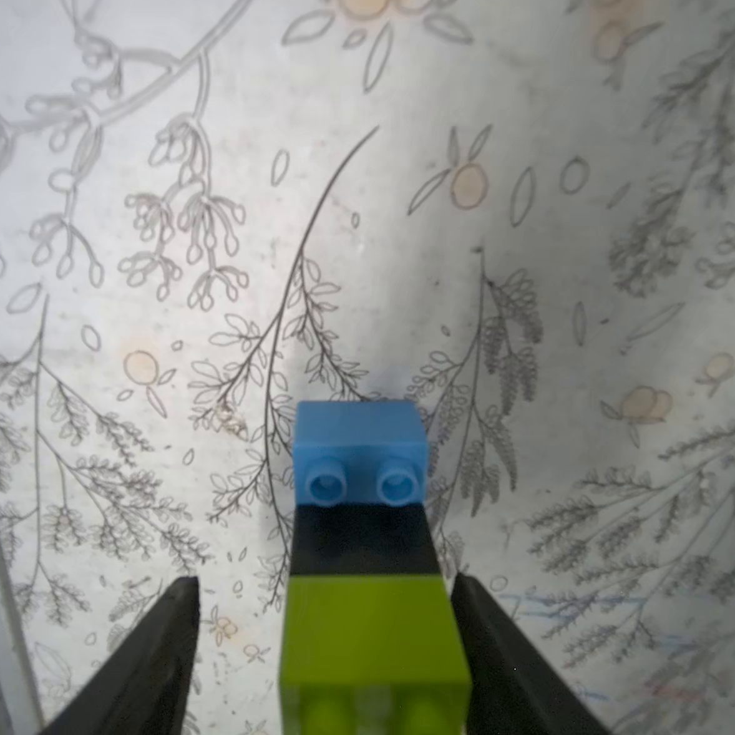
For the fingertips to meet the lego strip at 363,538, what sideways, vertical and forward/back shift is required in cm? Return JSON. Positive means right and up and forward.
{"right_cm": 0.8, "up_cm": 1.4, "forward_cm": 0.4}

